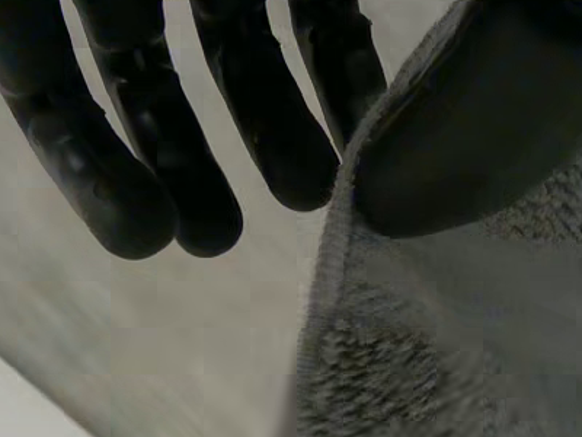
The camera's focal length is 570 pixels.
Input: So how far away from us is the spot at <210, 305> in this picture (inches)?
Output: Approximately 27.5 inches
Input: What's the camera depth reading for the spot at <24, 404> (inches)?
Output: Approximately 24.9 inches
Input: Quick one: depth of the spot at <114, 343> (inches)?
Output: Approximately 27.2 inches
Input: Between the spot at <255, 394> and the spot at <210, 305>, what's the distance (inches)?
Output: Approximately 5.0 inches
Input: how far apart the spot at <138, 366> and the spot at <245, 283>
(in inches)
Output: Approximately 6.6 inches
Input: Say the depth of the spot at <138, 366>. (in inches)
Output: Approximately 27.3 inches
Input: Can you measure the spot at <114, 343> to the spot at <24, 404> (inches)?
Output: Approximately 4.7 inches
